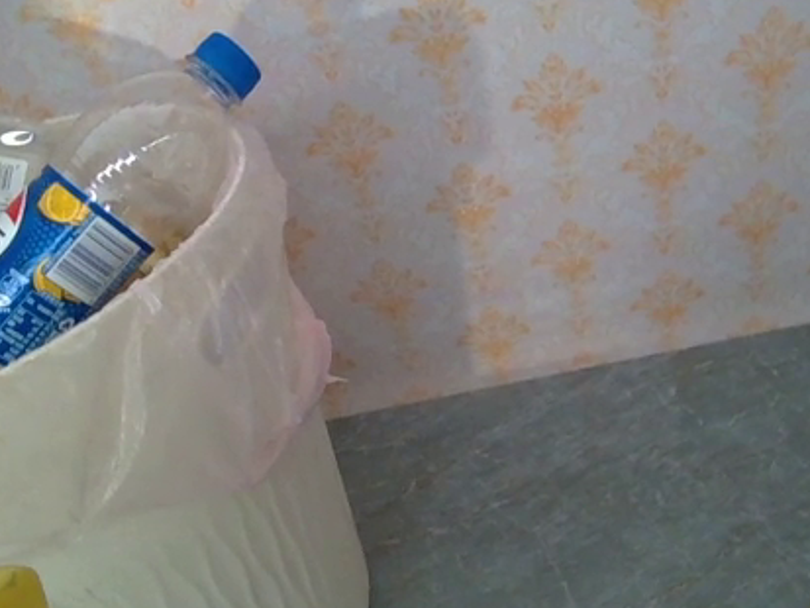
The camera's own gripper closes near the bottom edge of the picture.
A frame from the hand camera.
(1) Tell me how much farther the gripper must advance to line up with the bin at (183,575).
1: 0.096 meters
2: 0.054 meters
3: 0.169 meters
Solution: 3: 0.169 meters
(2) distance left right from fingers to the bin at (183,575)?
1: right: 0.101 meters
2: left: 0.101 meters
Solution: 2: left: 0.101 meters
